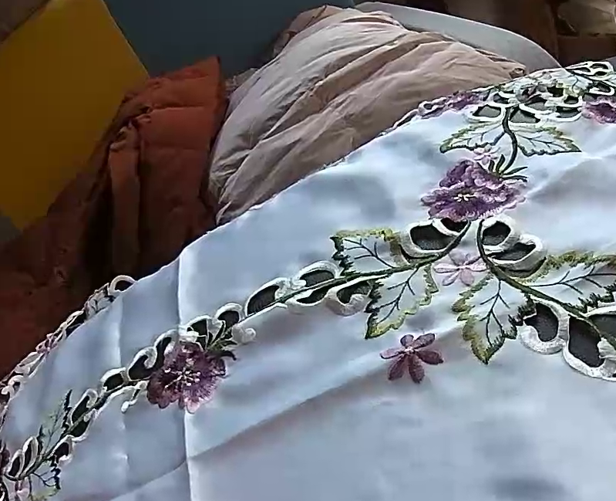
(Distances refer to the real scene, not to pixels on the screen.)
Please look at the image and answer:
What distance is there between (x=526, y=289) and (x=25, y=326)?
60.7 centimetres

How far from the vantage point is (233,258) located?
33.7 centimetres

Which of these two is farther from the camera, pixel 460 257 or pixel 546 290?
pixel 460 257

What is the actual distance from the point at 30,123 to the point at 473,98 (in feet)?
2.450

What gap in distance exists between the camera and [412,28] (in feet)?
1.990

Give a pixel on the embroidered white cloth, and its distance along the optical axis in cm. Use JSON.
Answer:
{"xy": [459, 448], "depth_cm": 16.9}

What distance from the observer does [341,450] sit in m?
0.192

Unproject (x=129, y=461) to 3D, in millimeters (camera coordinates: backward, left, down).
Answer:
(-244, 108, 115)

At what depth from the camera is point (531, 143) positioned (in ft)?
0.961

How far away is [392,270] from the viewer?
25.9 centimetres

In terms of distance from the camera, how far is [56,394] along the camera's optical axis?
332 millimetres

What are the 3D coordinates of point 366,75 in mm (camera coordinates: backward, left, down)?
(-473, -54, -186)

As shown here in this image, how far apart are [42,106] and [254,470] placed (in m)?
0.801

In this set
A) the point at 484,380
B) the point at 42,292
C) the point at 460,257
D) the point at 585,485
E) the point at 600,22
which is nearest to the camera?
the point at 585,485

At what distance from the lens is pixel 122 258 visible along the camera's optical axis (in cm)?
55.3

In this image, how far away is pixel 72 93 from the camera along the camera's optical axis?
2.439 feet

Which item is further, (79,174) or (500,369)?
(79,174)

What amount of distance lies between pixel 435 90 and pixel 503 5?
387 mm
